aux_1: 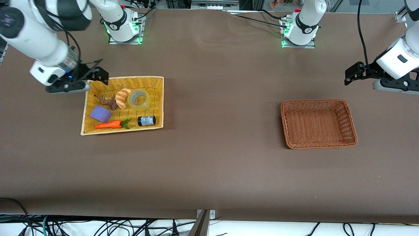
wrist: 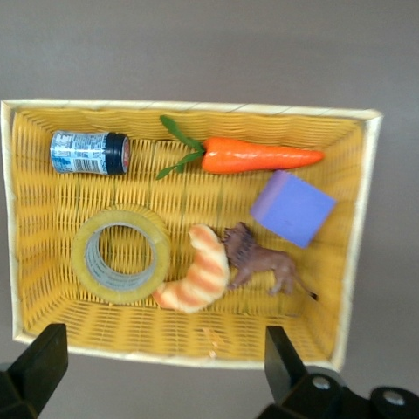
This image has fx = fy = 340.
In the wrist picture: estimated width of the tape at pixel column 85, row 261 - 112 mm
